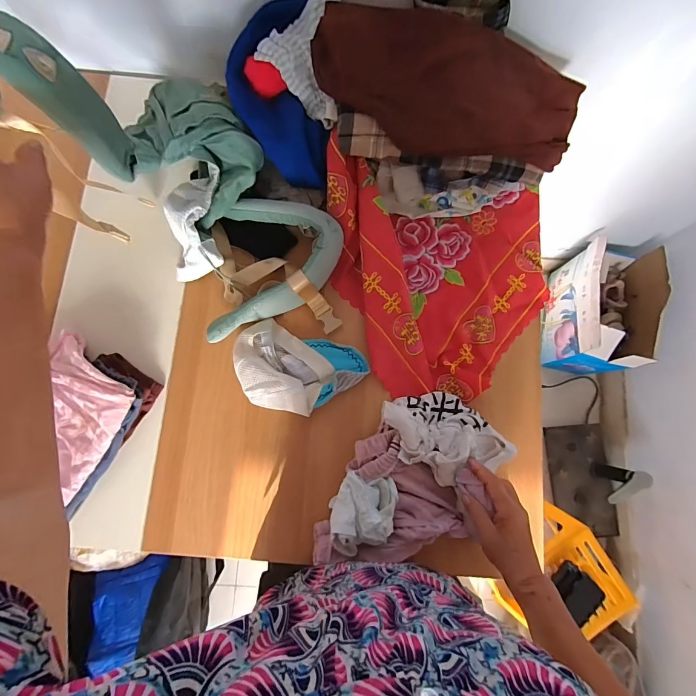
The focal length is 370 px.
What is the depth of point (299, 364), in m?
0.555
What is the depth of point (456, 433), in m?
0.519
